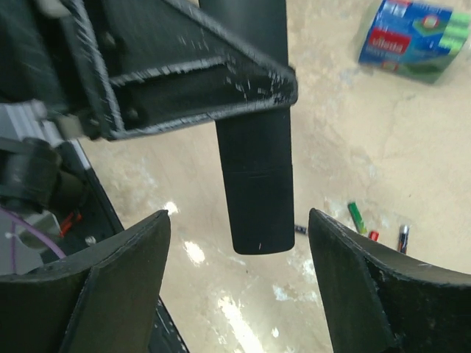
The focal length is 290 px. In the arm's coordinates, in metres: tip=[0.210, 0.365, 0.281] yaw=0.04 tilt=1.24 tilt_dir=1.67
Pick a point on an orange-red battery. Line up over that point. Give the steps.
Orange-red battery: pixel (375, 233)
Spot straight below the gripper: (243, 222)
Error right in the picture ~ 0.139 m
Error up in the picture ~ 0.033 m (measured parallel to the ground, though from here the point appears below the landing spot)
Picture right, in the arm's axes = (cos(yaw), sin(yaw)) = (cos(0.04), sin(0.04)) = (0.999, 0.040)
Picture up, in the arm's axes = (-sin(yaw), cos(yaw)) = (-0.040, 0.999)
Move = error right * picture right + error up * picture up = 0.139 * (0.999, 0.040) + 0.033 * (-0.040, 0.999) = (0.138, 0.039) m
New position = tip + move = (0.210, 0.365) + (0.138, 0.039) = (0.348, 0.404) m
Length of the move = sqrt(0.138**2 + 0.039**2) = 0.143 m
Lined up before the move (within 0.02 m)? 0.143 >= 0.02, so no
